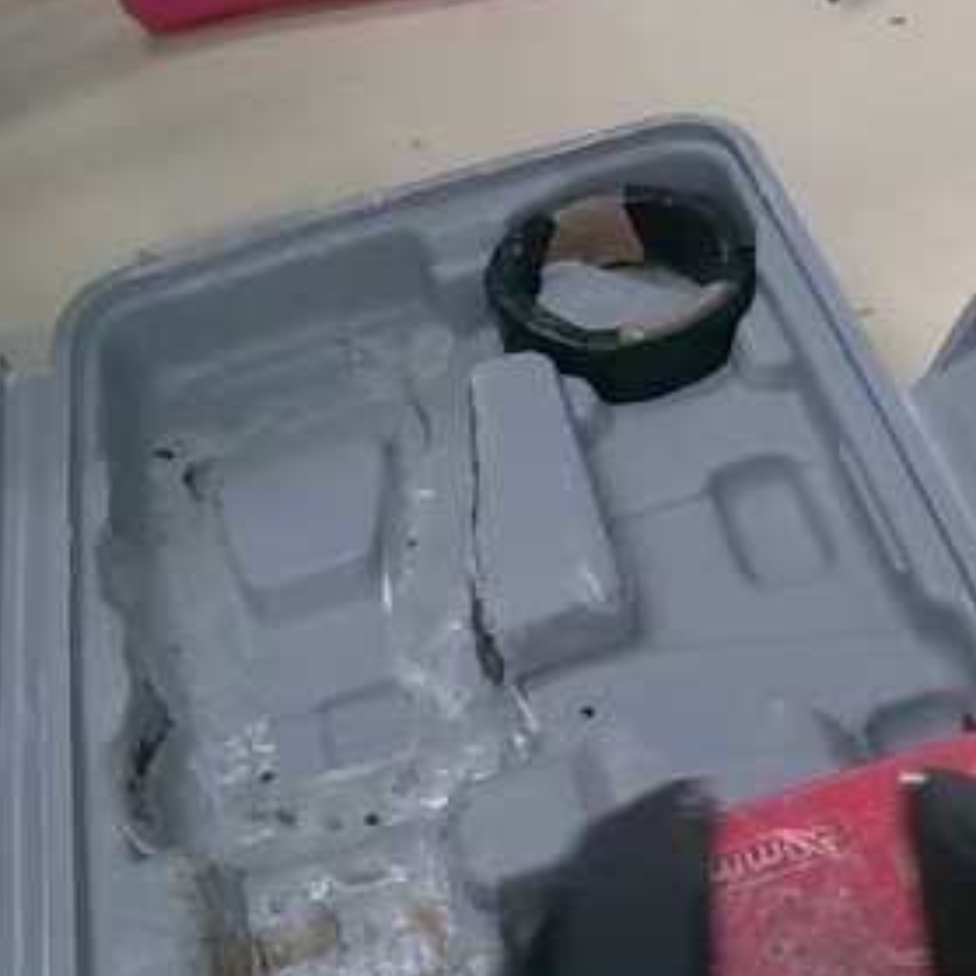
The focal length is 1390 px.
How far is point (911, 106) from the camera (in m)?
0.269
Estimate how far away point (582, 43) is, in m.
0.302
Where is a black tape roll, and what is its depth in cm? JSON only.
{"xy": [620, 229], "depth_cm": 23.9}
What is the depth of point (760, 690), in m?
0.180
